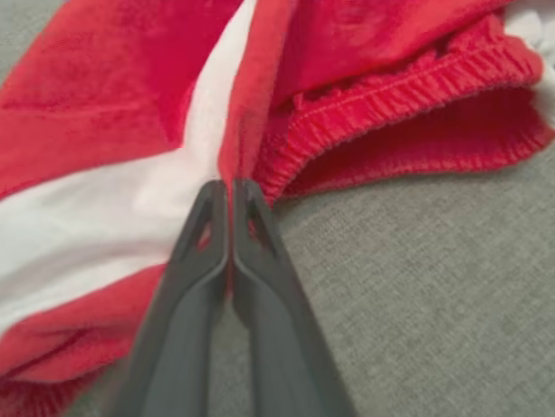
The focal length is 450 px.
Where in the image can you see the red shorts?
(108,76)

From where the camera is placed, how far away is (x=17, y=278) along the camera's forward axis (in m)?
0.09

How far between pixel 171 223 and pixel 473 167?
94mm

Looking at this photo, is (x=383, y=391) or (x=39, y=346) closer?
(x=39, y=346)

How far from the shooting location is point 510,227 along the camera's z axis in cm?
13.4

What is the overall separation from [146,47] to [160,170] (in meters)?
0.04

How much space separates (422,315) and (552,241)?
0.04 metres

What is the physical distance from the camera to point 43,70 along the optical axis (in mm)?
94

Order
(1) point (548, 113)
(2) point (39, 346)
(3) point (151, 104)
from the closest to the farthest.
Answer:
(2) point (39, 346)
(3) point (151, 104)
(1) point (548, 113)

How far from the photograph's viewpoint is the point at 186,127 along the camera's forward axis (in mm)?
112

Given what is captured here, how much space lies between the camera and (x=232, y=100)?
4.09 inches

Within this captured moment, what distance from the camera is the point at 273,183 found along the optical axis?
12.1 centimetres

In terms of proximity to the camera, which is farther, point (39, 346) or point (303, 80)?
point (303, 80)

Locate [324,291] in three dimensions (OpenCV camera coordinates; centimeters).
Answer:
(1.3, 2.2, 12.6)

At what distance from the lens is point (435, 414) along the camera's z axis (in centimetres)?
11.3

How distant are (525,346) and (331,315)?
0.05 metres

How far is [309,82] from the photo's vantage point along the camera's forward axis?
124 mm

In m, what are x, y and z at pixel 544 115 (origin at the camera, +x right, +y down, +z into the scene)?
(0.078, -0.028, 0.137)
